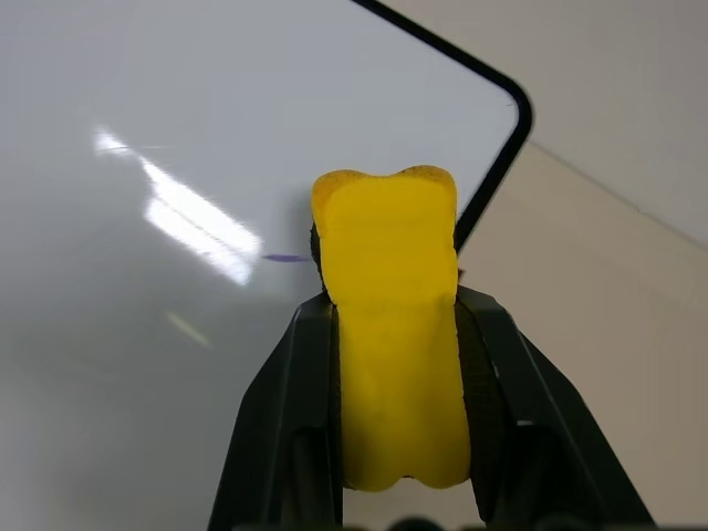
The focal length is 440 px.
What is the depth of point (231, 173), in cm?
11.8
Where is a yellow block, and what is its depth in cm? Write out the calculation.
Pixel: (384, 227)
Edges: (382, 176), (398, 478)
Apparent size = √((398 − 382)² + (478 − 176)²) = 302 px
True size ≈ 6.2 cm
Depth = focal length × true size ÷ apparent size = 440 × 6.2 ÷ 302 = 9.0 cm
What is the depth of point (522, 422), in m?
0.063
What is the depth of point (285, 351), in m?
0.074
